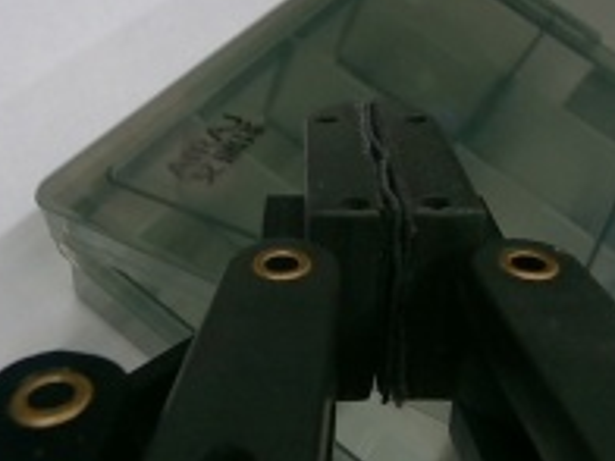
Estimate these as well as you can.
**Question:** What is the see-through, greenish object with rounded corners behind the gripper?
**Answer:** A clear plastic box

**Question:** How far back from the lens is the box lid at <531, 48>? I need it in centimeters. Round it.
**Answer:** 26 centimetres.

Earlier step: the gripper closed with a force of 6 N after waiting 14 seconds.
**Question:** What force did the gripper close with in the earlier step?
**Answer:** 6 N

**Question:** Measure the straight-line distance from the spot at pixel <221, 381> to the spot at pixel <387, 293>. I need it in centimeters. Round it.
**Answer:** 3 centimetres.

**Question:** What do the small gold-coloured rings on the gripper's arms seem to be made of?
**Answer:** They seem to be made of a brassy metal.

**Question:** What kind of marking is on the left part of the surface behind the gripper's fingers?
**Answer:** Dark handwritten-looking writing

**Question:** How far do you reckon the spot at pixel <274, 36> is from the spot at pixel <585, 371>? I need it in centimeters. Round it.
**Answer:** 18 centimetres.

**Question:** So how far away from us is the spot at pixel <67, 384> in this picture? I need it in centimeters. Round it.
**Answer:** 6 centimetres.

